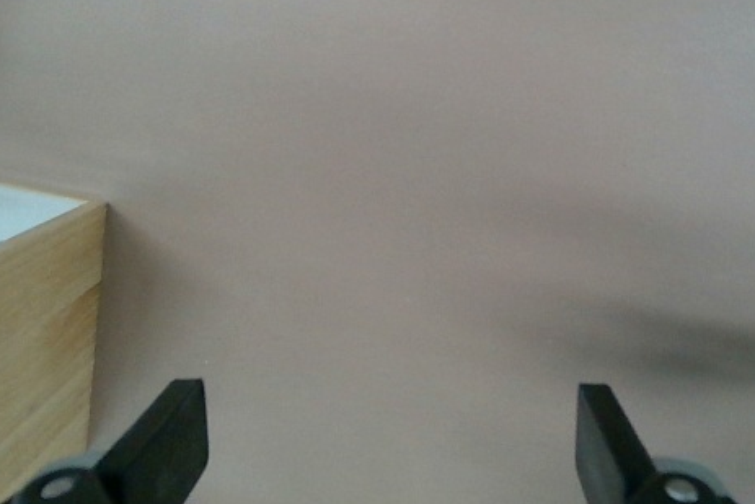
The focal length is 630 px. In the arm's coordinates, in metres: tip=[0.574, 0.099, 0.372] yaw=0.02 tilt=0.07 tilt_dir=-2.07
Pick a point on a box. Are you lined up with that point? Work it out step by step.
Box: pixel (2, 346)
Spot straight below the gripper: (438, 158)
Offset right in the image: about -0.303 m
Offset up in the image: about -0.110 m
Image right, in the arm's axes = (cos(yaw), sin(yaw)) = (cos(0.02), sin(0.02)) = (1.000, 0.020)
Image up, in the arm's axes = (-sin(yaw), cos(yaw)) = (-0.020, 1.000)
Move = offset right * image right + offset up * image up = -0.303 * (1.000, 0.020) + (-0.110) * (-0.020, 1.000) = (-0.301, -0.116) m
New position = tip + move = (0.574, 0.099) + (-0.301, -0.116) = (0.273, -0.017) m
Distance to move = sqrt((-0.301)^2 + (-0.116)^2) = 0.323 m
Lined up (within 0.02 m)? 0.323 >= 0.02, so no
